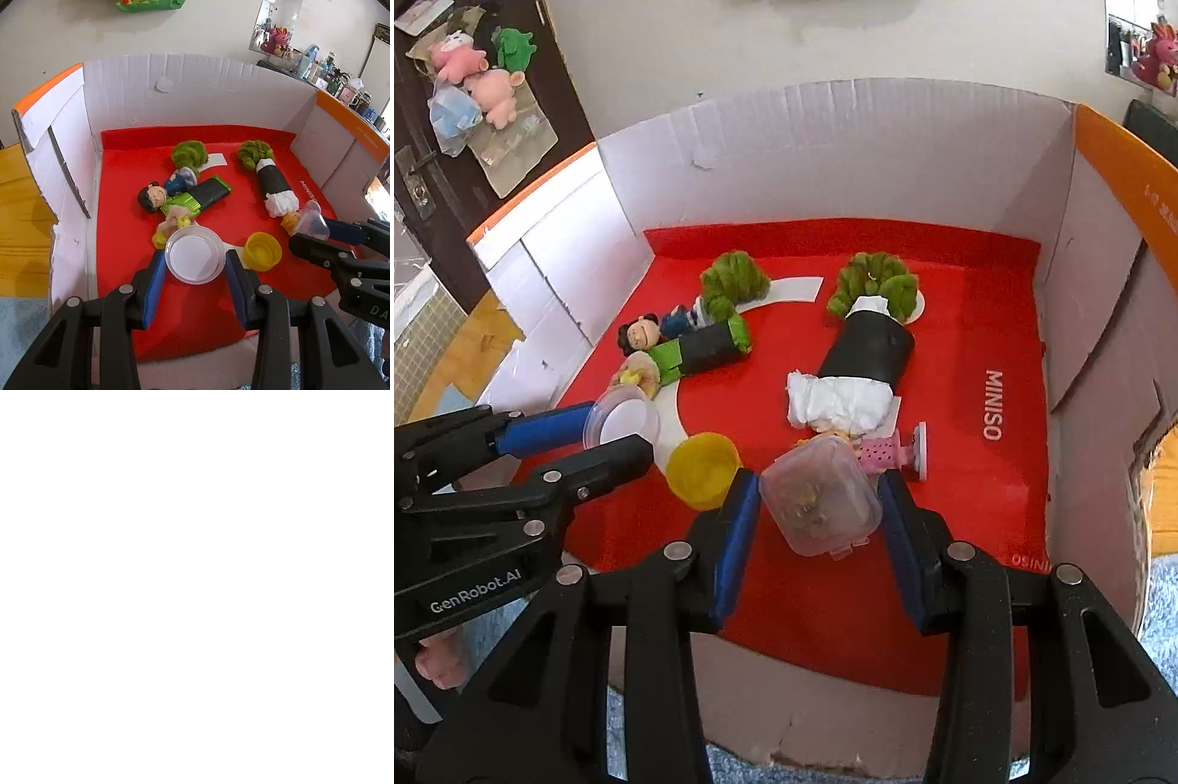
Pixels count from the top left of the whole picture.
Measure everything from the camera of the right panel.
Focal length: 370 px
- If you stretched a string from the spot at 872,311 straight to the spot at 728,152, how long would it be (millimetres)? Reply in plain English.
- ~123 mm
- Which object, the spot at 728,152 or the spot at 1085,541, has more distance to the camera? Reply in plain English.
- I'd go with the spot at 728,152.
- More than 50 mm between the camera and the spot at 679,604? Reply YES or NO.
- YES.
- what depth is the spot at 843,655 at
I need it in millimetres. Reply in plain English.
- Its depth is about 95 mm.
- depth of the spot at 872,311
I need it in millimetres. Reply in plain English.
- 154 mm from the camera.
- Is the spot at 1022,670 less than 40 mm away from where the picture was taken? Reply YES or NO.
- NO.
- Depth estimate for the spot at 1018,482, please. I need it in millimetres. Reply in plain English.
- Around 114 mm.
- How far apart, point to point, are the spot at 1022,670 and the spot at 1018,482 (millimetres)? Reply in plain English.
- Straight line: 69 mm.
